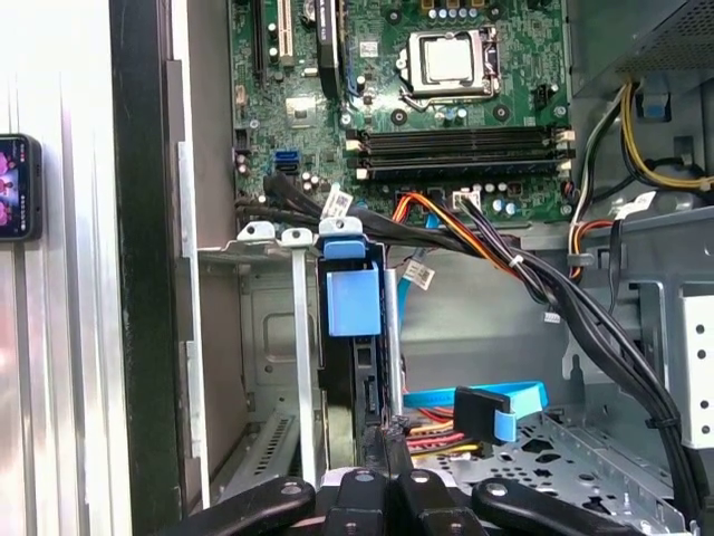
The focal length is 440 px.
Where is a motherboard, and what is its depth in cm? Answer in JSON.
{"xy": [383, 99], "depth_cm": 32.1}
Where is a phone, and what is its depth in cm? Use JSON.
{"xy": [20, 151], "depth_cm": 32.1}
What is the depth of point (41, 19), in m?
0.337
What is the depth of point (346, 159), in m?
0.319
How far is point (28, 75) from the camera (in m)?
0.336
